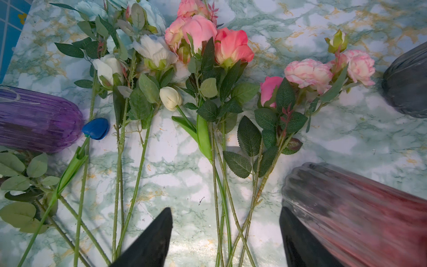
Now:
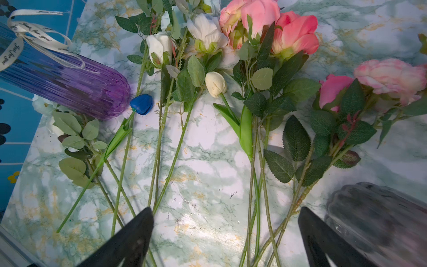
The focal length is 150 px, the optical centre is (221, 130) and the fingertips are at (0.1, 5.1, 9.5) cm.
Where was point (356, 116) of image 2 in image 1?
[290, 109]
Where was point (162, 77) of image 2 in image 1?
[114, 98]
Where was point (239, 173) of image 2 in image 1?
[205, 178]
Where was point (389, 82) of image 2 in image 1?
[307, 78]
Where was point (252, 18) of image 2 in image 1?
[192, 36]
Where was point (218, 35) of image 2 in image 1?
[165, 52]
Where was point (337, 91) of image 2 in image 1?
[272, 90]
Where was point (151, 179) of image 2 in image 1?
[115, 205]
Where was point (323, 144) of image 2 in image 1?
[270, 136]
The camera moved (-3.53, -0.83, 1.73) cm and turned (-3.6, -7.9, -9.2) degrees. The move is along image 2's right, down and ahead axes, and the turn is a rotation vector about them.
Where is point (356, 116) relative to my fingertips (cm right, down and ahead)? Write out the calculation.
In image 1: (290, 109)
Lens distortion: small
Without the rotation = (290, 109) rotated by (3.6, 7.9, 9.2) degrees = (321, 111)
Shift in x = 321 - 356 = -35 px
Pixels from centre = 321 - 221 = 100 px
Depth = (focal length * move right - pixels from centre * move ahead) / shift = (150 * (-3.53) - 100 * 1.73) / (-35) = (-529.5 - 173) / (-35) = -702.5 / (-35) = 20.1 cm
Right of the camera: about 18.2 cm
Down from the camera: about -1.7 cm
From the fingertips = (right, down, depth) - fingertips = (18.2, -1.7, 20.1) - (0.1, 5.1, 9.5) = (18.1, -6.8, 10.6) cm
Between the fingers? no
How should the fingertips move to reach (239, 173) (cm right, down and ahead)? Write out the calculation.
In image 1: (205, 178)
Lens distortion: small
Without the rotation = (205, 178) rotated by (3.6, 7.9, 9.2) degrees = (219, 166)
Shift in x = 219 - 239 = -20 px
Pixels from centre = 219 - 221 = -2 px
Depth = (focal length * move right - pixels from centre * move ahead) / shift = (150 * (-3.53) - (-2) * 1.73) / (-20) = (-529.5 - (-3.46)) / (-20) = -526.04 / (-20) = 26.3 cm
Right of the camera: about 3.2 cm
Down from the camera: about 7.0 cm
From the fingertips = (right, down, depth) - fingertips = (3.2, 7.0, 26.3) - (0.1, 5.1, 9.5) = (3.1, 1.9, 16.8) cm
Between the fingers? no
